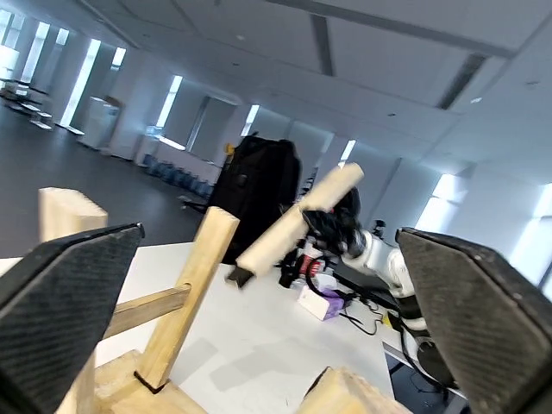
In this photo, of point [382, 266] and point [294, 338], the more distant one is point [294, 338].
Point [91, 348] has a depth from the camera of 2.7 in.
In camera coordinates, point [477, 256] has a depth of 2.4 in.
